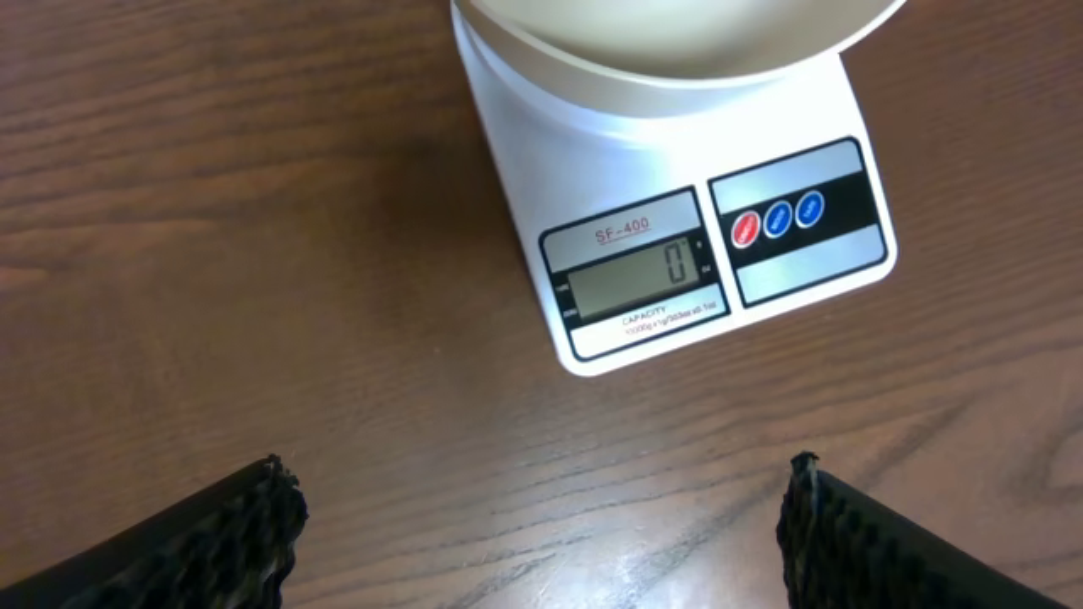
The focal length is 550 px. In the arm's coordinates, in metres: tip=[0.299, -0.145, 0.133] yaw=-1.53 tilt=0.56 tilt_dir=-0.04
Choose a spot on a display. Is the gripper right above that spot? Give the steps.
Display: pixel (648, 273)
Where the gripper would land: (526, 418)
Gap right in the image ≈ 0.048 m
Gap up in the image ≈ 0.060 m
Image right, in the arm's axes = (cos(yaw), sin(yaw)) = (cos(-1.53), sin(-1.53)) = (0.041, -0.999)
Image up, in the arm's axes = (-sin(yaw), cos(yaw)) = (0.999, 0.041)
Move = gap right × image right + gap up × image up = 0.048 × (0.041, -0.999) + 0.060 × (0.999, 0.041) = (0.062, -0.045) m
Goal = tip + move = (0.299, -0.145) + (0.062, -0.045) = (0.361, -0.190) m
Distance to move = √(0.062² + (-0.045)²) = 0.077 m
Lined up (within 0.02 m)? 0.077 ≥ 0.02, so no
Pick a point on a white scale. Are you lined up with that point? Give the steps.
White scale: pixel (704, 220)
Where the gripper would land: (526, 418)
Gap right in the image ≈ 0.071 m
Gap up in the image ≈ 0.082 m
Image right, in the arm's axes = (cos(yaw), sin(yaw)) = (cos(-1.53), sin(-1.53)) = (0.041, -0.999)
Image up, in the arm's axes = (-sin(yaw), cos(yaw)) = (0.999, 0.041)
Move = gap right × image right + gap up × image up = 0.071 × (0.041, -0.999) + 0.082 × (0.999, 0.041) = (0.085, -0.068) m
Goal = tip + move = (0.299, -0.145) + (0.085, -0.068) = (0.384, -0.213) m
Distance to move = √(0.085² + (-0.068)²) = 0.109 m
Lined up (within 0.02 m)? 0.109 ≥ 0.02, so no
